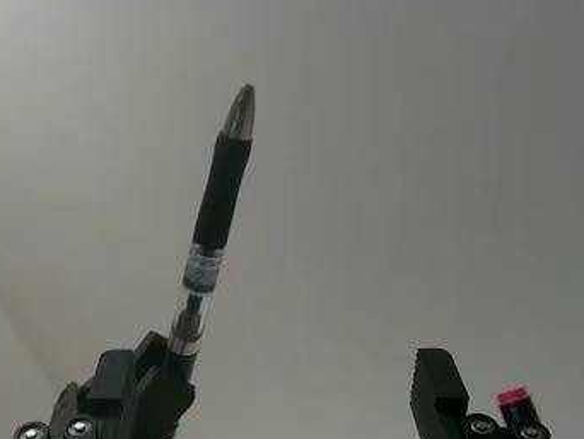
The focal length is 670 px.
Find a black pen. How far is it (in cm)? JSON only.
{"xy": [234, 139], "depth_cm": 20.8}
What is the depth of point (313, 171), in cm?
48.5
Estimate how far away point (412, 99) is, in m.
0.405
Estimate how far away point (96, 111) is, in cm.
61.7
